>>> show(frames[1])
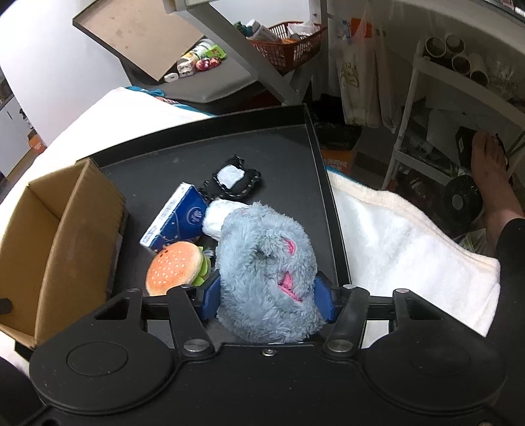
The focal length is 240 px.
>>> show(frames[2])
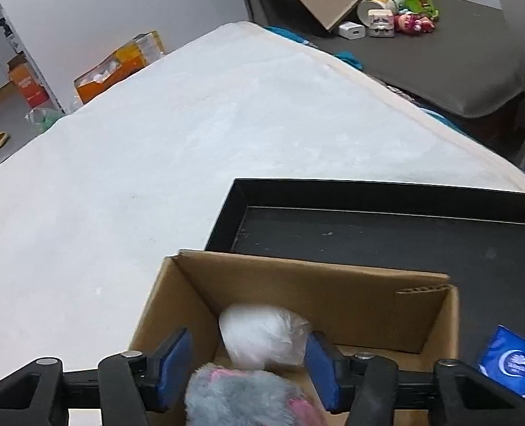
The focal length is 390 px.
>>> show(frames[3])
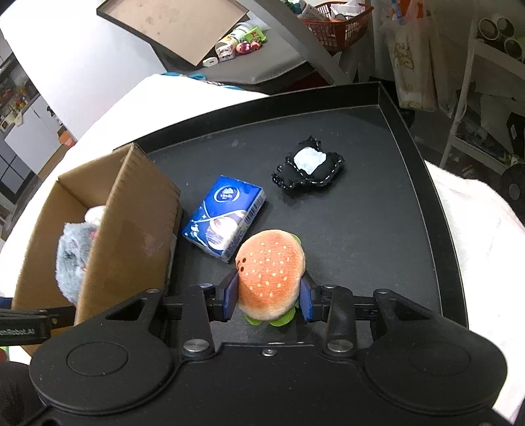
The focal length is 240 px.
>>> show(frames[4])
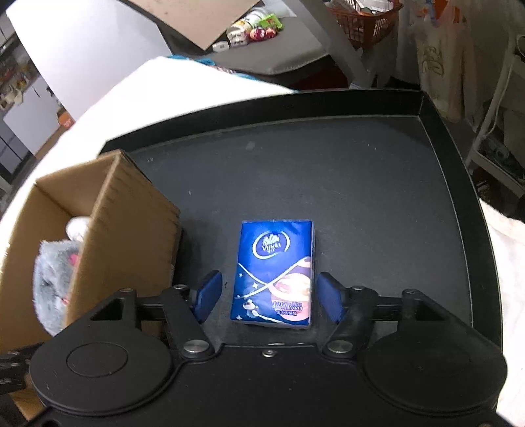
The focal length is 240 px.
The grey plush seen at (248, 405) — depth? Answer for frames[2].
around 16.1 centimeters
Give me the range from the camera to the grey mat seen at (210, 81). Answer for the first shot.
around 51.2 centimeters
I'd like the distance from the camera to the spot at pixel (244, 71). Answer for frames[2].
around 49.9 centimeters
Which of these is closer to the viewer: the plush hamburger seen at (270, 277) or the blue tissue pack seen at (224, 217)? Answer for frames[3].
the plush hamburger
